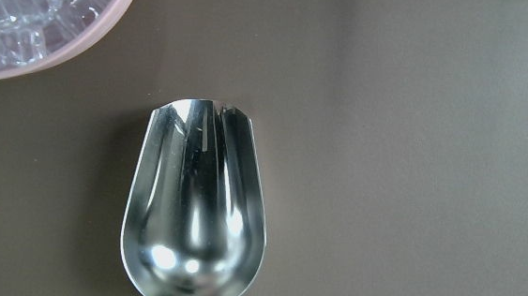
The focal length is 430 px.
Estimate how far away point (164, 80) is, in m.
0.32
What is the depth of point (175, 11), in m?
0.32
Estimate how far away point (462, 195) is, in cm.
32.5
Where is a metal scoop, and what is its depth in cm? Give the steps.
Position in the image: (193, 231)
Opposite edges: (122, 234), (259, 266)
Span in pixels = √((259 − 122)² + (266 − 234)²) = 141 px
Actual span ≈ 9.5 cm
Distance = focal length × actual span / span in pixels = 430 × 9.5 / 141 = 29.0 cm
